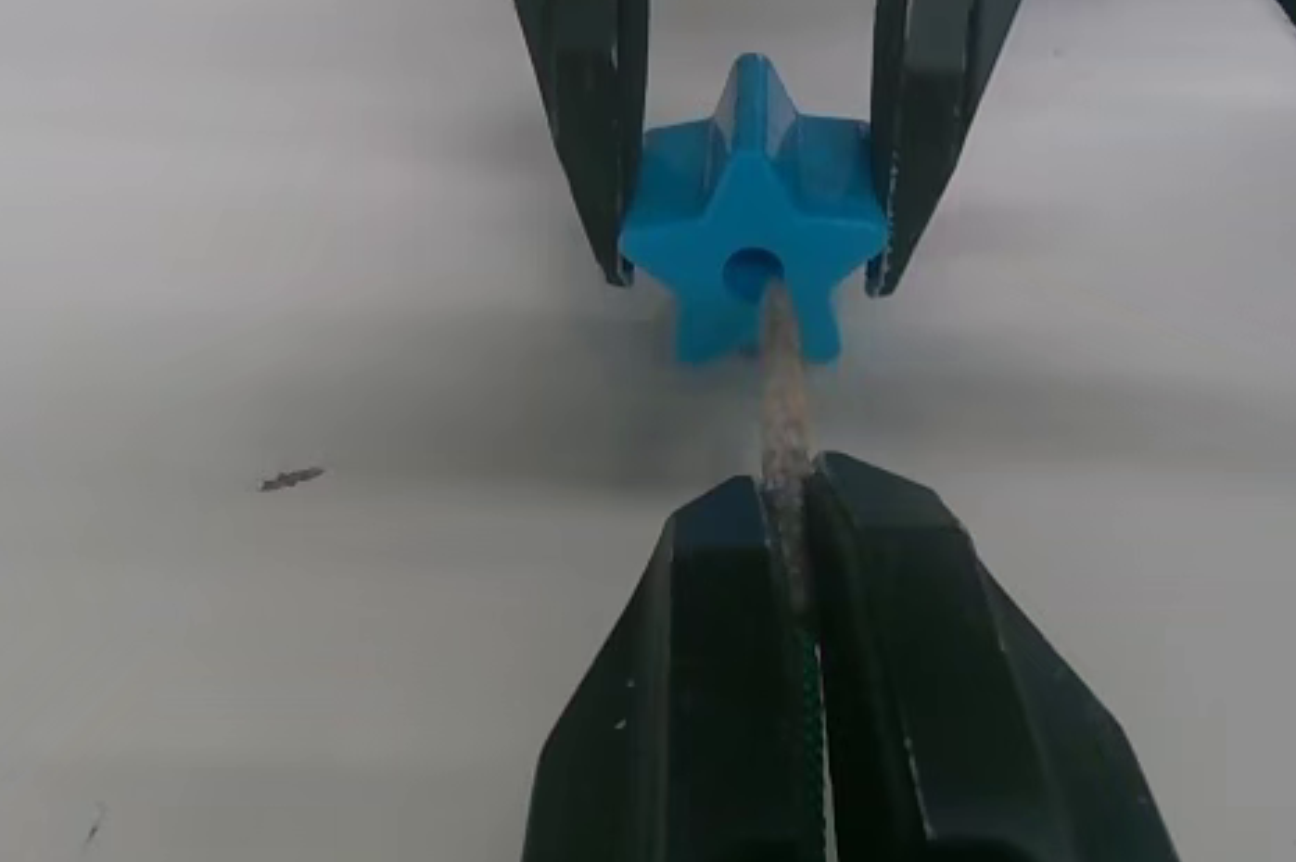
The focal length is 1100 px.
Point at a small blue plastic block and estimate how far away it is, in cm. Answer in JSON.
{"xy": [752, 198], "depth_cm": 12.4}
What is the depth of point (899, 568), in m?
0.074
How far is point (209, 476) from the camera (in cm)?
13.5
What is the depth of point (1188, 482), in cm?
13.1
